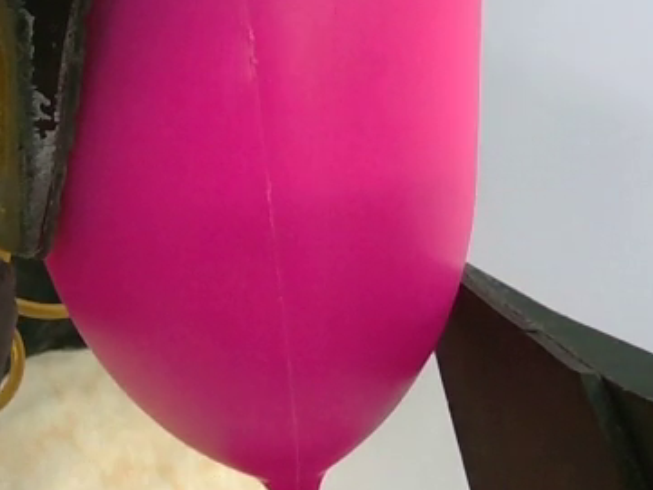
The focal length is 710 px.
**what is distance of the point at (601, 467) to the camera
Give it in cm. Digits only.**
9.1

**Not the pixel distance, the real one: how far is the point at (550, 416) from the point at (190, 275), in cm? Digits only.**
5.3

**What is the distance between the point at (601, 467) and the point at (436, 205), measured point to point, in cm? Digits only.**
3.8

